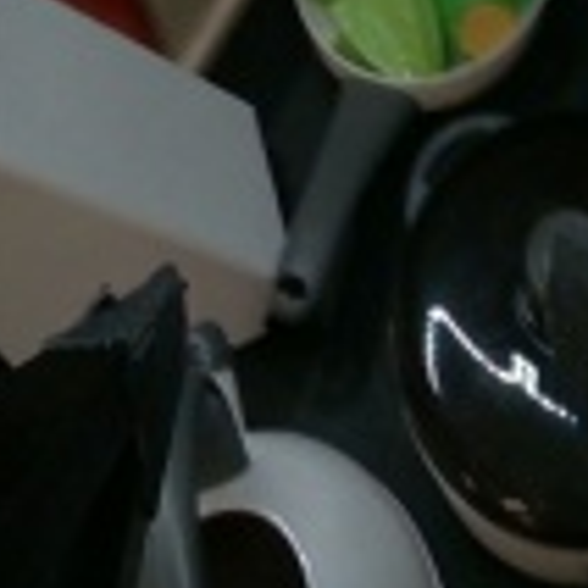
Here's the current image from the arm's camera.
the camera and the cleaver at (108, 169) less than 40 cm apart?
Yes
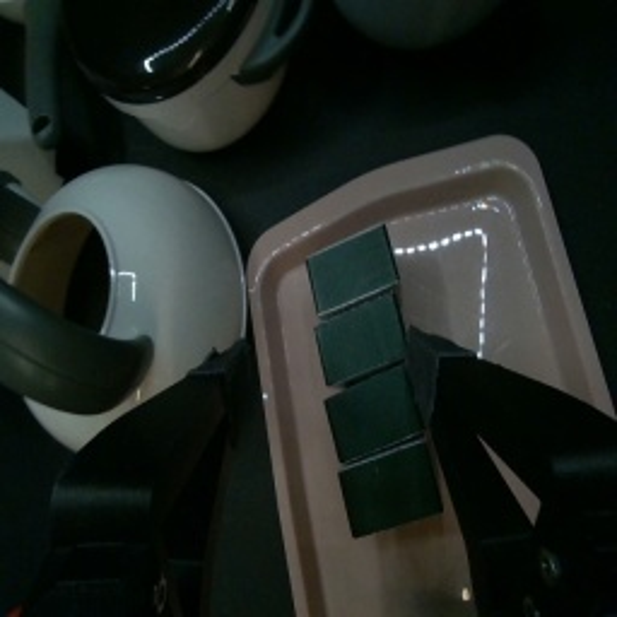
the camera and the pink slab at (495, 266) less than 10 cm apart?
No
